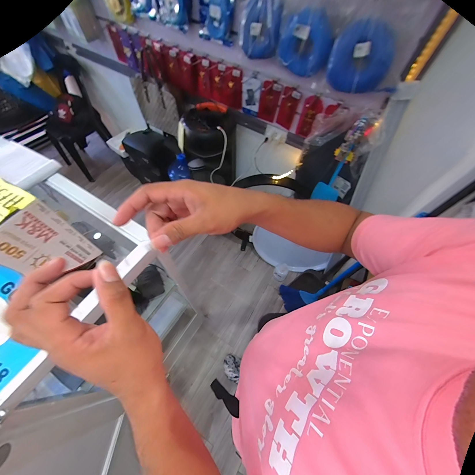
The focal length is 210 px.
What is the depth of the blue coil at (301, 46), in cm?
67.1
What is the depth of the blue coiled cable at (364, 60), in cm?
63.9
